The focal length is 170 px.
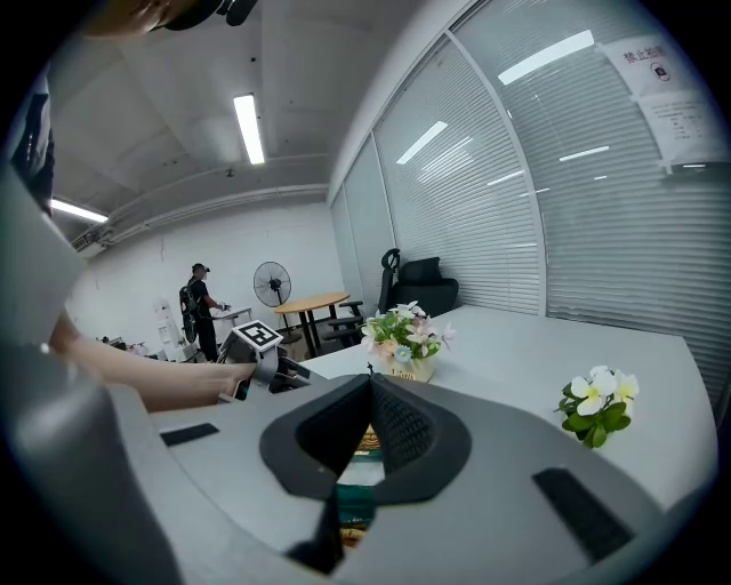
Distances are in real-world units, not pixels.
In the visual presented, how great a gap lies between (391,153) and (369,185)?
0.513 m

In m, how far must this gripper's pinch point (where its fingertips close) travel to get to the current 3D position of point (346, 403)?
0.030

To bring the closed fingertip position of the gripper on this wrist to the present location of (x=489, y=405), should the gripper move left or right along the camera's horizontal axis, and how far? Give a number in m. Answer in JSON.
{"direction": "right", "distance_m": 0.061}

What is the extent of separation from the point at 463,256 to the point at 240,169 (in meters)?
3.707

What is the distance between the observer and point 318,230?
135.44 inches

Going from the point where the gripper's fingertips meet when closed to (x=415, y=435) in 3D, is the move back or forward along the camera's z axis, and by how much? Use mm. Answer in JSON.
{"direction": "back", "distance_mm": 46}

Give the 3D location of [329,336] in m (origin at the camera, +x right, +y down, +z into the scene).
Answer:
(-0.240, 0.286, 1.033)

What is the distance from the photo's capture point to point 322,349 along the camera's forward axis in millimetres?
2289

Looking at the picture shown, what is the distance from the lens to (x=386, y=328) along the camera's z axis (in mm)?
423

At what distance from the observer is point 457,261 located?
934 mm

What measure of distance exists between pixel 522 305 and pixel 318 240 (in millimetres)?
3503

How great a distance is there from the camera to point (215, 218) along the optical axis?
106.49 inches

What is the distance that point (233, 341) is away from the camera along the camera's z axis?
0.759 ft

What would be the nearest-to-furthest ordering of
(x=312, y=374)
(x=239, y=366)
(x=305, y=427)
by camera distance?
(x=305, y=427)
(x=239, y=366)
(x=312, y=374)

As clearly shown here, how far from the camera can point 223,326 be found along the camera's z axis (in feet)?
9.147

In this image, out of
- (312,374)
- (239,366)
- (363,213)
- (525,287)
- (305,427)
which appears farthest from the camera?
(363,213)

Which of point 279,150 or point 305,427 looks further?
point 279,150

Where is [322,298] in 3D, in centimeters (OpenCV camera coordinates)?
(-60.4, 11.2, 223.9)

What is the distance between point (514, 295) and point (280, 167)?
4053mm

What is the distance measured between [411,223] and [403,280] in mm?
443

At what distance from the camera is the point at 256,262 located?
3079 mm

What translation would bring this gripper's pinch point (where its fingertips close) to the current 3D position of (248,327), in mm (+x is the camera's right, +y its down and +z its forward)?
(-196, 10, 149)

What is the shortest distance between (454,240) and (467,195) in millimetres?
260

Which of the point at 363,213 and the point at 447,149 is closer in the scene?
the point at 447,149

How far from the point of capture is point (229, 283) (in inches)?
114.63

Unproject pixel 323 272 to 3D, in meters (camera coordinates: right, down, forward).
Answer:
(-0.932, -0.374, 3.539)

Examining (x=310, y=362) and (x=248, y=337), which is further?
(x=310, y=362)
